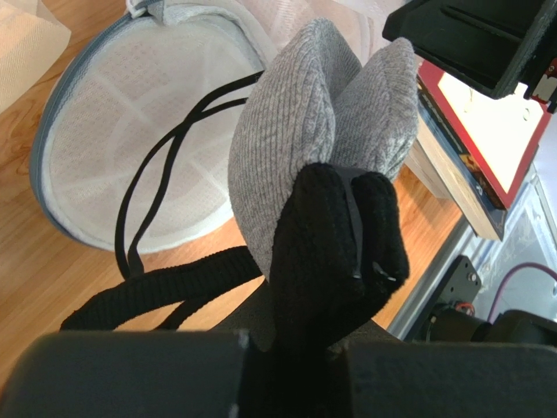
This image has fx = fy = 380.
### Say the depth of the point at [460, 319]. Use a full sentence.
The point at [460, 319] is at a depth of 428 mm.

### How far does the camera sit from the point at [166, 142]? Use a full sentence.
From where the picture was taken, the point at [166, 142] is about 231 mm away.

### Please tell me the depth of the point at [36, 234] as seen from the camera. Use a full sentence.
The picture puts the point at [36, 234] at a depth of 246 mm.

### What is the distance between the camera and the point at [457, 302]? Use a full sentence.
From where the picture was taken, the point at [457, 302] is about 475 mm away.

